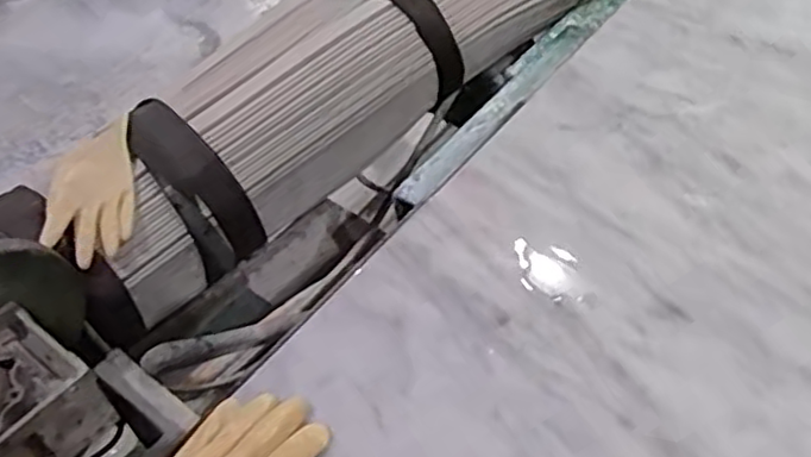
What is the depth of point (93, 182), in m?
0.912
